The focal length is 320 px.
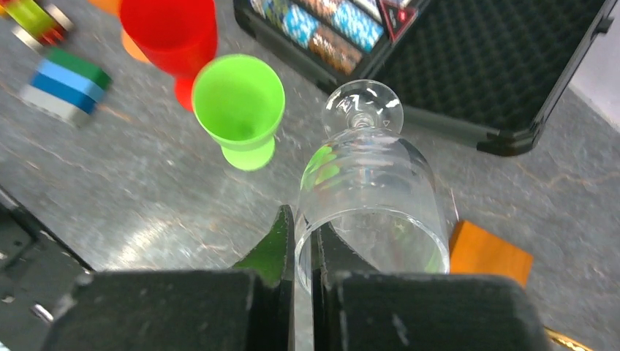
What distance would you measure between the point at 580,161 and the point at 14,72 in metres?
0.859

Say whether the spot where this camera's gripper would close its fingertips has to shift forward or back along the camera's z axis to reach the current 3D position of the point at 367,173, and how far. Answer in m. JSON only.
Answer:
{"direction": "back", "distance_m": 0.026}

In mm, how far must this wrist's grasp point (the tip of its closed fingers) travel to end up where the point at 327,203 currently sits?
28

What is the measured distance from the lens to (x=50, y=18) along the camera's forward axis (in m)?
0.402

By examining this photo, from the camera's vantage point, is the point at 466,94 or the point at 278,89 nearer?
the point at 278,89

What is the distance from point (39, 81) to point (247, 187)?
289mm

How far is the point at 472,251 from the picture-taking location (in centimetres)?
44.8

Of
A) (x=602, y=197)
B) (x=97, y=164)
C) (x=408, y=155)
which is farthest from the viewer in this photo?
(x=602, y=197)

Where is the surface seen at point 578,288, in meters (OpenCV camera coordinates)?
(0.419, 0.173, 0.485)

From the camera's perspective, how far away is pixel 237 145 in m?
0.284

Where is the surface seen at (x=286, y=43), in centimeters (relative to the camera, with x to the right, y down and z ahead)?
(-3.0, -17.9, 42.4)

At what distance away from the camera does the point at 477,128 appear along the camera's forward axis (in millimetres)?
324

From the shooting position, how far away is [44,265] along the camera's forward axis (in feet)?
1.270

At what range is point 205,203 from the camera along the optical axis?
1.402 ft

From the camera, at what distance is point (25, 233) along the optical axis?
0.382 m

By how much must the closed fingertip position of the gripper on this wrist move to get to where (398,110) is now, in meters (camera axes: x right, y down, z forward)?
(0.081, -0.076, 0.130)

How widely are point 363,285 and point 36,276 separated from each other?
0.499 m

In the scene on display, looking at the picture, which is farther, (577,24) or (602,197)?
(602,197)

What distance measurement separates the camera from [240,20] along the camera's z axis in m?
0.451

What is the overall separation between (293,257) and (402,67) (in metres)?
0.411

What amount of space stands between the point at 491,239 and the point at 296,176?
0.973 ft

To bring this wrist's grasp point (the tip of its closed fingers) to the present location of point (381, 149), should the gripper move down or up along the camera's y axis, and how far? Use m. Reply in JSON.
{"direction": "up", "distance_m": 0.028}

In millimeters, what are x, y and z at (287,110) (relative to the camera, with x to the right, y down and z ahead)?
(-30, -98, 464)

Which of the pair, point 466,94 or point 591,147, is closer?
point 466,94

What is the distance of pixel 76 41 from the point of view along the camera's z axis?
43.6 centimetres

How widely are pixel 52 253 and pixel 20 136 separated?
0.159 metres

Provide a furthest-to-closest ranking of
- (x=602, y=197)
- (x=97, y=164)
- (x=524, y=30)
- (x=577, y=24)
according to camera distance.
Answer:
(x=602, y=197), (x=97, y=164), (x=524, y=30), (x=577, y=24)
